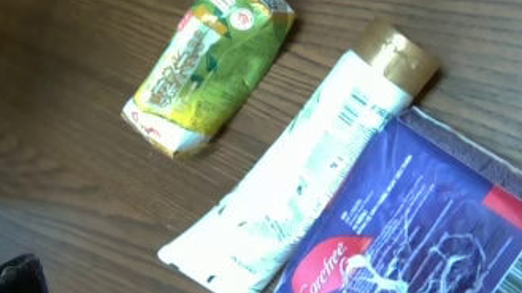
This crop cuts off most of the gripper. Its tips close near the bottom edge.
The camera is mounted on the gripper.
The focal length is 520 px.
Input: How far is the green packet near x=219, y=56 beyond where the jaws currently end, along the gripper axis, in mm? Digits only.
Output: 257
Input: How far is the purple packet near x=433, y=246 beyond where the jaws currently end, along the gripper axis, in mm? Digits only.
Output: 124
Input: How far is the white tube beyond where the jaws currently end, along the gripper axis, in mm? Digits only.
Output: 176
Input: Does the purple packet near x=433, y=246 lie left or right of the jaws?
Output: right
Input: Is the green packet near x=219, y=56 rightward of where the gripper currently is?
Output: No.
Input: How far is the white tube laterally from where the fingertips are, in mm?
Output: 41 to the left
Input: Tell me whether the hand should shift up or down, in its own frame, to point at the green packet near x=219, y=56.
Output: down
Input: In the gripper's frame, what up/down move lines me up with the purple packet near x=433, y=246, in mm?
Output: 98 down
